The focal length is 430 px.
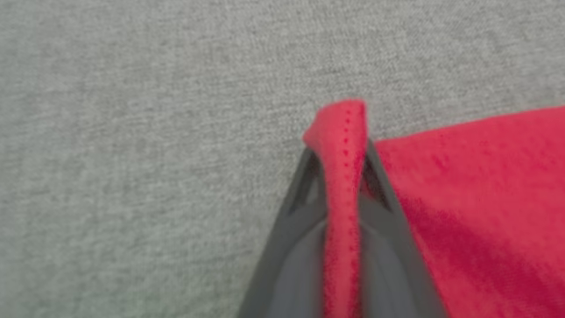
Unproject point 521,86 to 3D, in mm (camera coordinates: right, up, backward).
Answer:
(60, 18, -100)

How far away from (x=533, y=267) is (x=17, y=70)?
136mm

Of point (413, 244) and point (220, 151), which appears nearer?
point (413, 244)

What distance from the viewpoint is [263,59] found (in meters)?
0.12

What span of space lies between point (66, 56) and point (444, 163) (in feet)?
0.34

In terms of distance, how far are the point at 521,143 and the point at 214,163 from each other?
0.07 m

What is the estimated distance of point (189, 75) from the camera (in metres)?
0.12

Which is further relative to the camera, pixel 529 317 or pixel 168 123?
pixel 168 123

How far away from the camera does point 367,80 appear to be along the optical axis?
107mm

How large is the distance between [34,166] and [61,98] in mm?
19

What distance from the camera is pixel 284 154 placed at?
10.0 centimetres

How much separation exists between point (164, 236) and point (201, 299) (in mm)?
16

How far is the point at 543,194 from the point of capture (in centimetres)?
8.5

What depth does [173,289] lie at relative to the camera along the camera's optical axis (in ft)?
0.30

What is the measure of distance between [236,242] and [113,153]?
38 mm

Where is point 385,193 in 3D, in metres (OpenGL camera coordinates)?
(0.020, -0.007, -0.083)

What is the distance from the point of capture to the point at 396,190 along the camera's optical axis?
0.09 metres

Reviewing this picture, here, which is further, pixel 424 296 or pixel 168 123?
pixel 168 123

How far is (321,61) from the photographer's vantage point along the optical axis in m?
0.11

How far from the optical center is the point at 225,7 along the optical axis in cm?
12.6

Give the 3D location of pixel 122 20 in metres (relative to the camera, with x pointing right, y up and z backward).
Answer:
(-0.046, 0.040, -0.130)
